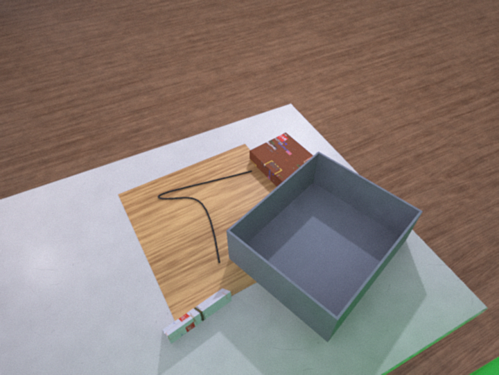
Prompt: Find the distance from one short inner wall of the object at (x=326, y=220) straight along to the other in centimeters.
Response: 28.6

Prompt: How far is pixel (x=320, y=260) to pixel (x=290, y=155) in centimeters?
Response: 28.3

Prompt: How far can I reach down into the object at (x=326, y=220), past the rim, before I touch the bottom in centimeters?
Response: 10.0

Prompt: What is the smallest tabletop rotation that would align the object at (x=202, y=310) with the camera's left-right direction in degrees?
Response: 37

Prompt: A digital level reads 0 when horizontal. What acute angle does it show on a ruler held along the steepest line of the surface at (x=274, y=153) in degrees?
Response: 0

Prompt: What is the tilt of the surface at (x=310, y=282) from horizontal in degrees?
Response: 0

